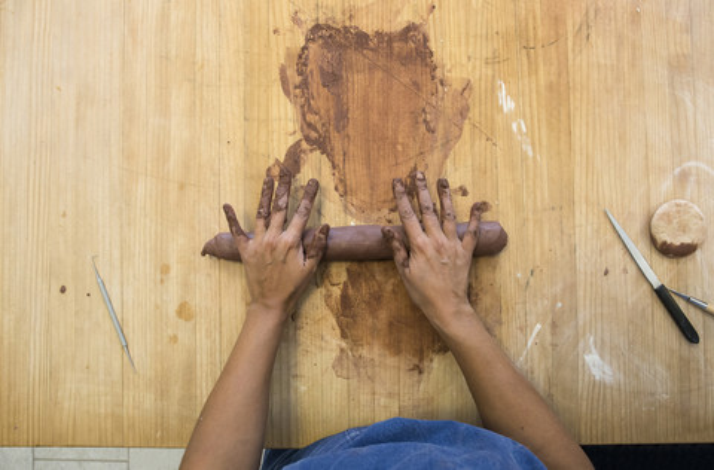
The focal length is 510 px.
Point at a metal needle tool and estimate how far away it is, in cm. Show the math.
Position in the image: (112, 314)
Edge pixels: (92, 256), (134, 371)
Size in pixels = sqrt((134 - 92)**2 + (371 - 256)**2) = 122 px
True size ~ 15.0 cm
Depth = focal length * true size / size in pixels = 510 * 15.0 / 122 = 62.7 cm
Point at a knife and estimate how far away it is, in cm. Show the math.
Position in the image: (656, 284)
Edge pixels: (606, 208), (696, 342)
Size in pixels = sqrt((696 - 606)**2 + (342 - 208)**2) = 161 px
True size ~ 19.2 cm
Depth = focal length * true size / size in pixels = 510 * 19.2 / 161 = 60.8 cm
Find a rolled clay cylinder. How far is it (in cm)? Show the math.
Position in the image: (362, 241)
Edge pixels: (204, 247), (507, 238)
Size in pixels = sqrt((507 - 204)**2 + (247 - 238)**2) = 303 px
True size ~ 35.8 cm
Depth = focal length * true size / size in pixels = 510 * 35.8 / 303 = 60.3 cm
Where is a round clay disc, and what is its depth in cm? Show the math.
Position in the image: (677, 228)
Edge pixels: (662, 253), (692, 204)
Size in pixels = sqrt((692 - 662)**2 + (253 - 204)**2) = 57 px
True size ~ 6.8 cm
Depth = focal length * true size / size in pixels = 510 * 6.8 / 57 = 60.8 cm
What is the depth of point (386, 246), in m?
0.603
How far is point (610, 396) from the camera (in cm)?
61.2
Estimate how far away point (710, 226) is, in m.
0.623
